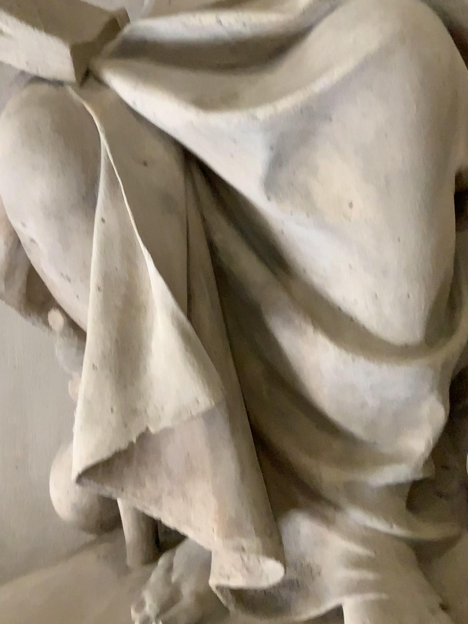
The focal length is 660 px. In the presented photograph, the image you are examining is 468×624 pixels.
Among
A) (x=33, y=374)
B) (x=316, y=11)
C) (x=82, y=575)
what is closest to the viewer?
(x=316, y=11)

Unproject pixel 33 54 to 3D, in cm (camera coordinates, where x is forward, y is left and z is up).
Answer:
(122, 37, 48)

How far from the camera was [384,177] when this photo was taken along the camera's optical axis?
3.34ft

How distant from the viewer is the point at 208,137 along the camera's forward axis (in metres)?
1.07

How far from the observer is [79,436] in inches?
42.3

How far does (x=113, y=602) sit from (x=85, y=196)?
82 centimetres

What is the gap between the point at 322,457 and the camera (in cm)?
125

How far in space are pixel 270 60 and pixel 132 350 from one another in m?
0.59

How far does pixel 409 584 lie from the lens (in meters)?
1.21

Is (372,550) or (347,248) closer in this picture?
(347,248)

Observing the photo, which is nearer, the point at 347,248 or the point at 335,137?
the point at 335,137

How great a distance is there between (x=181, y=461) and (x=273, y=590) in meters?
0.36

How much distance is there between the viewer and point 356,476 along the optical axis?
123cm

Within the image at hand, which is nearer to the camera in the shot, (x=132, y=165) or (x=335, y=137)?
(x=335, y=137)

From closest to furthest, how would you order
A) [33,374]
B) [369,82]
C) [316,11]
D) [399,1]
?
[369,82] → [399,1] → [316,11] → [33,374]

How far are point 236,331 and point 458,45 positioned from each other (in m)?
0.67

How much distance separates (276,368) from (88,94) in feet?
2.00

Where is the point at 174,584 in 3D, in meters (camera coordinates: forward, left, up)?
(1.31, 0.12, -0.53)

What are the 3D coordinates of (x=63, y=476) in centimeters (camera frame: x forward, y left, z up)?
(166, 42, -41)

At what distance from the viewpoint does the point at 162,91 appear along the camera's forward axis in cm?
110

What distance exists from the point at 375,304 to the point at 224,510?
426 mm

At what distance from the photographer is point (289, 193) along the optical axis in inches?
42.2

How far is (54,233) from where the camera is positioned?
46.5 inches
